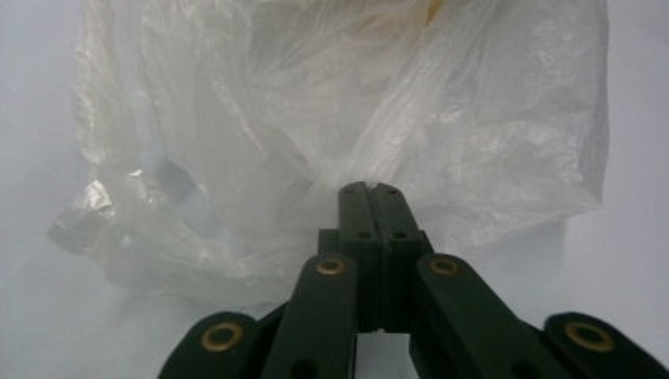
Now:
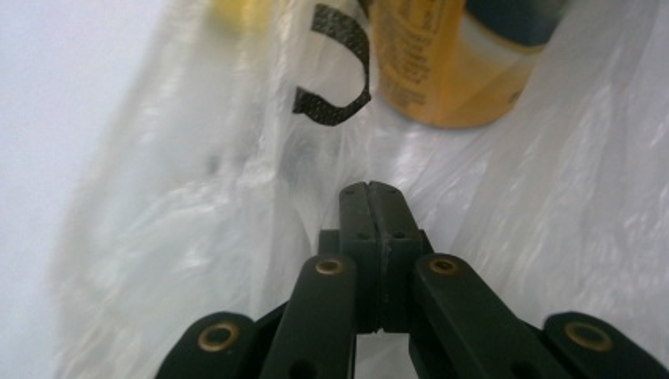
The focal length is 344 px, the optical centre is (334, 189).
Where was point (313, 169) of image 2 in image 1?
[265, 77]
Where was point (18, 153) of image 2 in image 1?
out of view
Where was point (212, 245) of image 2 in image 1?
[162, 106]
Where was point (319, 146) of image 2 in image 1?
[274, 61]
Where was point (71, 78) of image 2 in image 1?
out of view
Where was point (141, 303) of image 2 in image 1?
[79, 131]
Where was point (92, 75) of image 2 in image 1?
out of view
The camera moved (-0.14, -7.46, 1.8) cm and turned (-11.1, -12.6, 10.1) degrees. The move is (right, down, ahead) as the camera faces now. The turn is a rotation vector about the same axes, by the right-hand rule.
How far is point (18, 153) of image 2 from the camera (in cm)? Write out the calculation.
Same point in image 1: out of view, so can't triangulate
Depth by eye ~ 15.1 cm
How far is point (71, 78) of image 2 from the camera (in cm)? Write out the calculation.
Same point in image 1: out of view, so can't triangulate
Depth by eye ~ 16.0 cm
